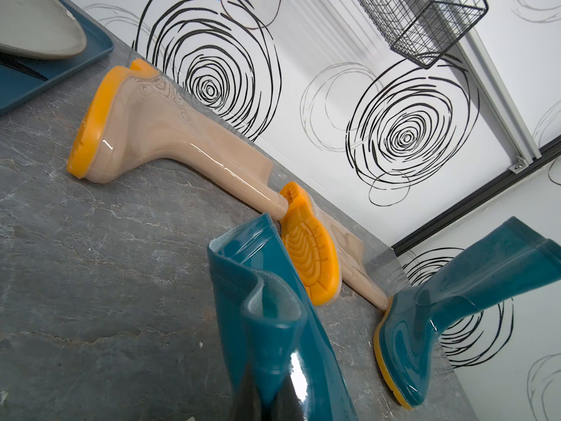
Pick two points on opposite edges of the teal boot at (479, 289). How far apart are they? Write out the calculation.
Physical span: about 29.7 cm
Edge pixels: (381, 371), (543, 237)
Apparent span = sqrt((543 - 381)^2 + (371 - 237)^2) = 210 px
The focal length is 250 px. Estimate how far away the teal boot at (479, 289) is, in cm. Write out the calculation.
Depth = focal length * physical span / apparent span = 250 * 29.7 / 210 = 35.4 cm
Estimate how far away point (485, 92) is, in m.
0.546
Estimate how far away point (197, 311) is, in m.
0.241
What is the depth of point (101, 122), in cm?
20.1
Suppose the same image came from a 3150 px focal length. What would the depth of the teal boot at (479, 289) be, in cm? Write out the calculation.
Depth = focal length * physical span / apparent span = 3150 * 29.7 / 210 = 445.5 cm
